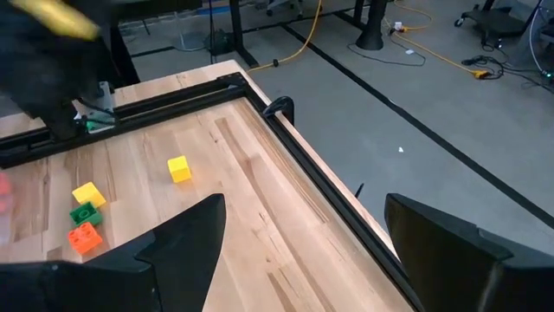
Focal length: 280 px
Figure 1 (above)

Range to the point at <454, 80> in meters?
Around 2.315 m.
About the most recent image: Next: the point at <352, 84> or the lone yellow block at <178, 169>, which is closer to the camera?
The lone yellow block at <178, 169>.
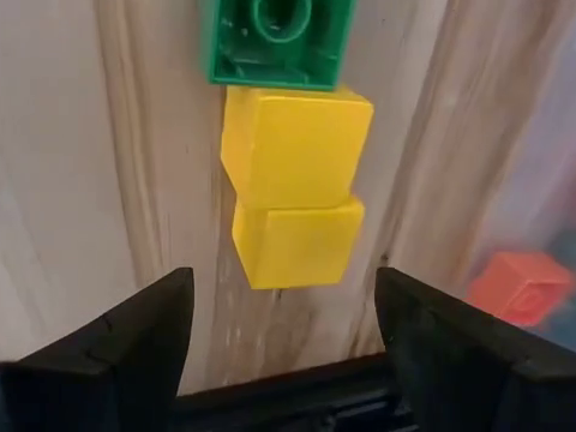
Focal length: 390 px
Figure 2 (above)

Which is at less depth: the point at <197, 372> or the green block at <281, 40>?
The green block at <281, 40>.
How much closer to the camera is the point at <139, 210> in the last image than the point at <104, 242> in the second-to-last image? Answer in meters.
0.290 m.
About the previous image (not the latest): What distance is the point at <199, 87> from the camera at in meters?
Around 0.677 m.
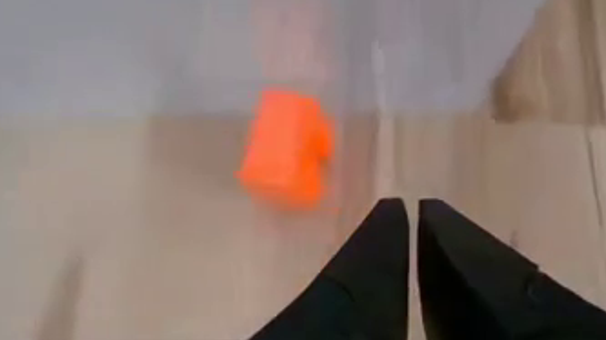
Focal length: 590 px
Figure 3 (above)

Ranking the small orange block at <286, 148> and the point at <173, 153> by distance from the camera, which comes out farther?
The point at <173, 153>.
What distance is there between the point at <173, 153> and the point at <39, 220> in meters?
Around 0.054 m.
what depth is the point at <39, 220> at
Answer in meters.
Around 0.232 m.
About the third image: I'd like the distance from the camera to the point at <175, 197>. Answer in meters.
Around 0.229 m.
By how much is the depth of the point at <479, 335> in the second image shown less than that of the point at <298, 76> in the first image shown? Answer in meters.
2.293 m.
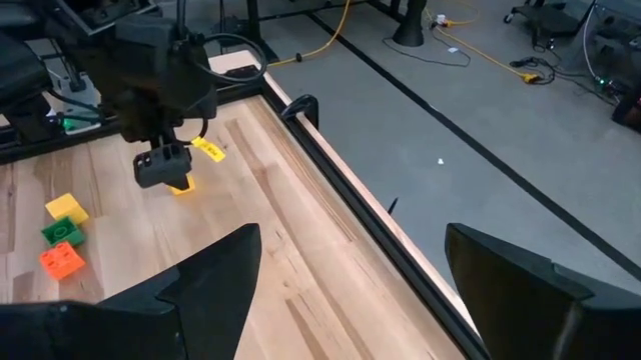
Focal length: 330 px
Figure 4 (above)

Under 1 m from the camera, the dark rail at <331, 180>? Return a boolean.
True
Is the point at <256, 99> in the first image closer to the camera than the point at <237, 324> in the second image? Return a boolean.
False
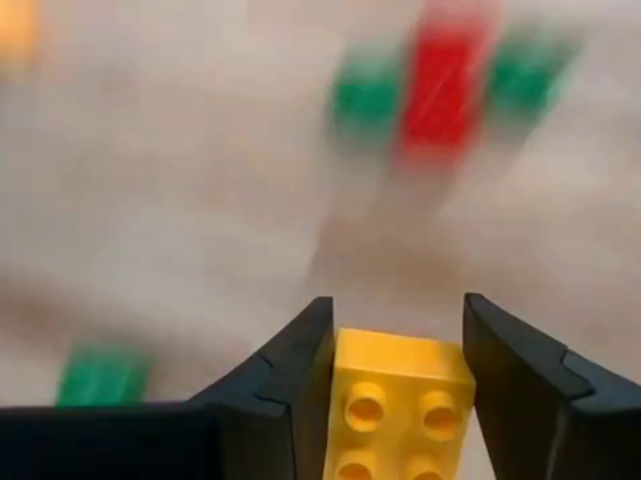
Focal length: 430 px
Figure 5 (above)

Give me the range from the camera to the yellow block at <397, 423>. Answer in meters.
Around 0.091 m.
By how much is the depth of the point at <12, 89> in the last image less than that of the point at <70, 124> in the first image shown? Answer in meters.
0.261 m.
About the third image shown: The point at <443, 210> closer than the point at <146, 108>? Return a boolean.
True
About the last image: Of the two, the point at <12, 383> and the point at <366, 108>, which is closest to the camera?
The point at <366, 108>.
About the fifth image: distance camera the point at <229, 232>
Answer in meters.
Around 0.233 m.
